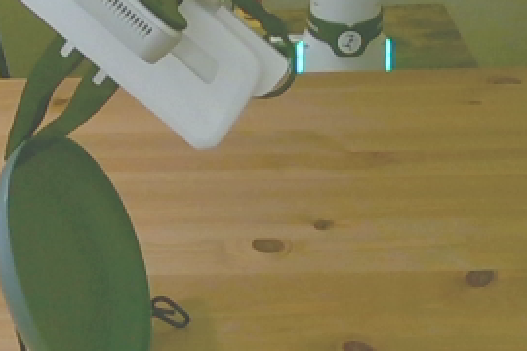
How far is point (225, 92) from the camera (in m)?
0.46
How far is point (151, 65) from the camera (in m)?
0.47
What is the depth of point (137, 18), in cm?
46.3
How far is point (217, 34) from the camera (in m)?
0.46
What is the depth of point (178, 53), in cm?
46.4
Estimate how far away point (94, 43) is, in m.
0.47
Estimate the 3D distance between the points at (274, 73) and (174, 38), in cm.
6.5
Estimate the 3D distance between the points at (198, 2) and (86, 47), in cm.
7.9
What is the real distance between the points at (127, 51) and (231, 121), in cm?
7.8
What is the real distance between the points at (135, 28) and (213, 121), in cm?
7.5
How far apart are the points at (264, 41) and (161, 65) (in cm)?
6.6
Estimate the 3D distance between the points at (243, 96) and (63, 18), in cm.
12.3
